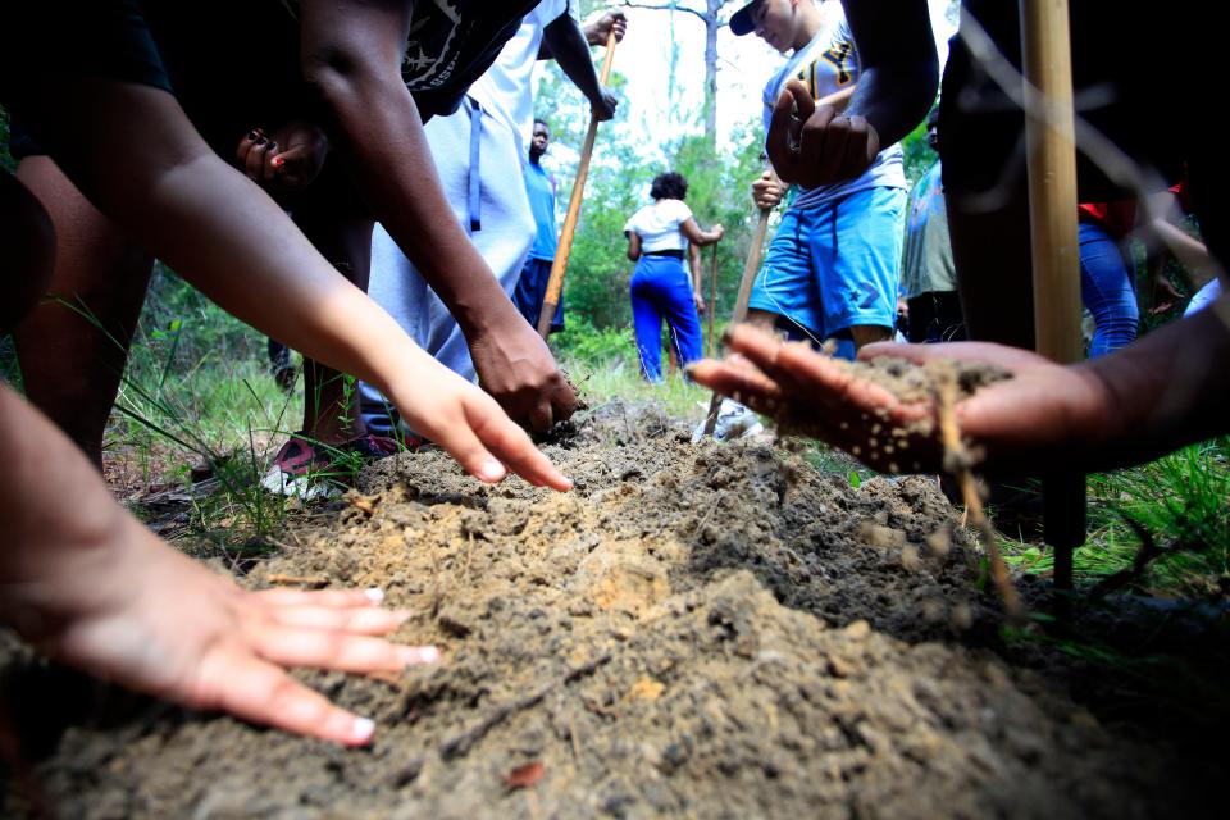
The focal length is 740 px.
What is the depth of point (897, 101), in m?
1.32
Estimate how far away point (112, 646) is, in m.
0.58
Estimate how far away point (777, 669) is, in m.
0.65
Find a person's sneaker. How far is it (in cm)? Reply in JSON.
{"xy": [320, 465], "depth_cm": 124.7}
